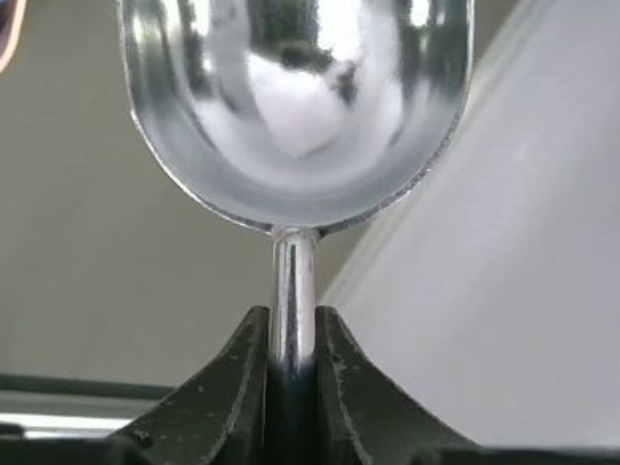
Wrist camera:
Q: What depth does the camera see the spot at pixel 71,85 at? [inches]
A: 11.2 inches
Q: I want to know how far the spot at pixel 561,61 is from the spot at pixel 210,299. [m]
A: 0.254 meters
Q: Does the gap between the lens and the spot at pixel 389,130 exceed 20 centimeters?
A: No
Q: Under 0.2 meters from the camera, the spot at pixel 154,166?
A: No
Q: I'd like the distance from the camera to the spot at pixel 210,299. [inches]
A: 15.8 inches
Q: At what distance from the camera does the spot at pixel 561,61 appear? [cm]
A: 35.3 centimeters
